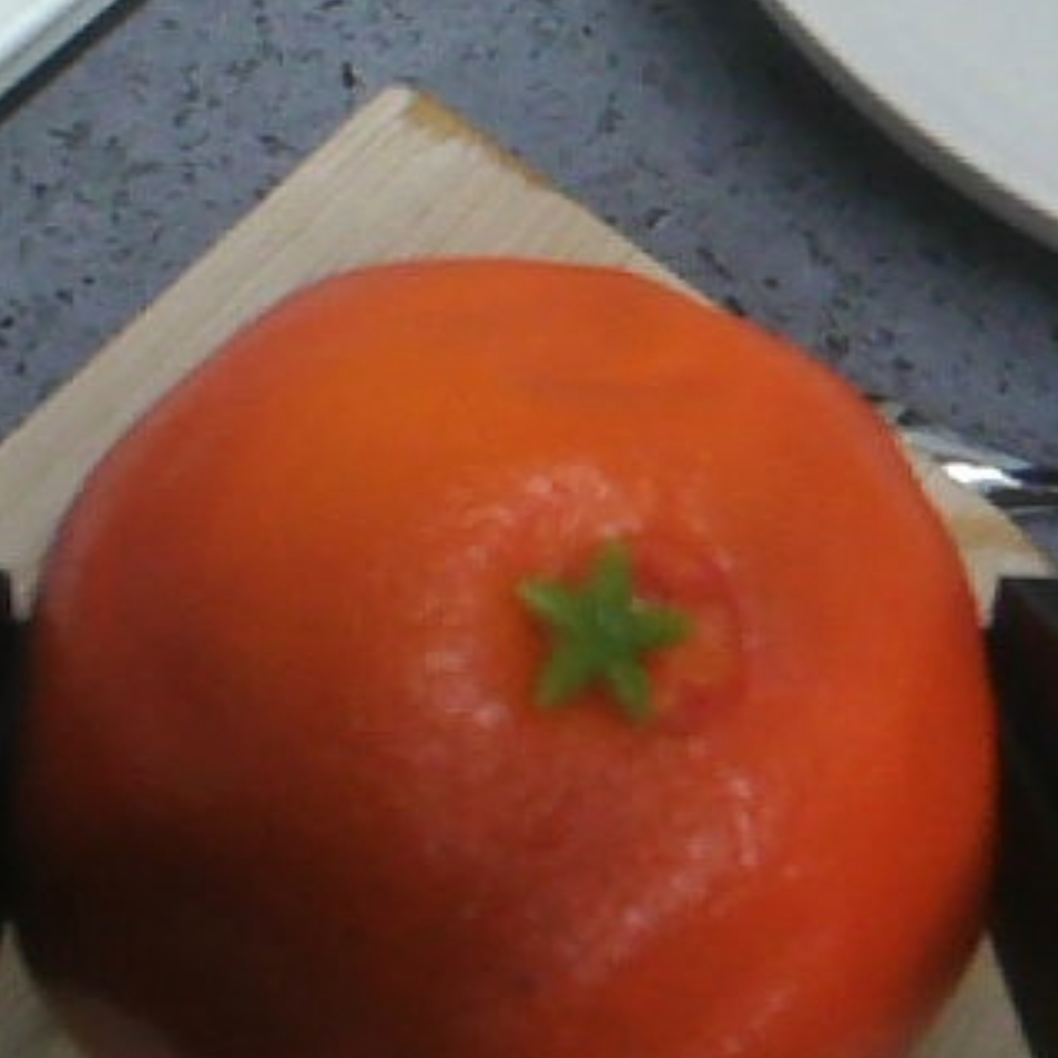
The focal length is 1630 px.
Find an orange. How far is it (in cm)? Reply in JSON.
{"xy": [507, 703], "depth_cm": 8.9}
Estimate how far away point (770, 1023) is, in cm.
8.8
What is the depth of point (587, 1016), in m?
0.085
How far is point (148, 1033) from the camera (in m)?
0.094
